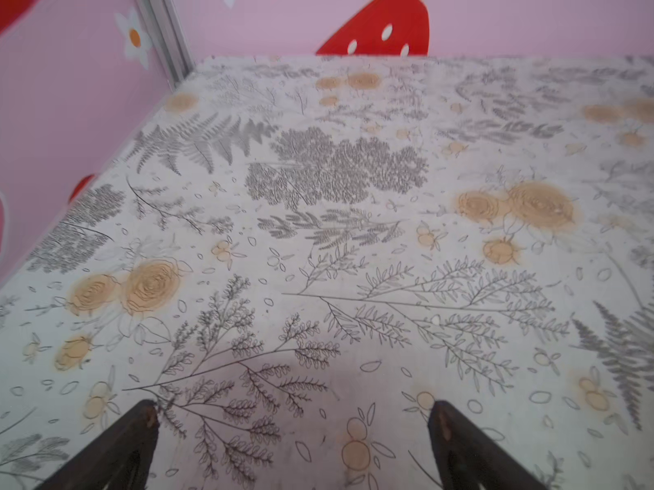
Input: Hey, which is nearer the camera, pixel column 94, row 237 or pixel column 290, row 440?
Output: Closer: pixel column 290, row 440
Input: Give me the depth of pixel column 590, row 54. Report lengths in centimeters.
Output: Looks like 36.3 cm.
Input: Of pixel column 341, row 57 and pixel column 248, row 387, which has the smaller depth?
Output: The nearer one is pixel column 248, row 387.
Input: How far does pixel column 81, row 325 lie from the point of view of this shot (centimeters)?
Output: I'd estimate 15.7 cm.
Input: What is the distance between the camera and pixel column 434, row 45 (centimeters)?
Output: Depth: 37.5 cm.
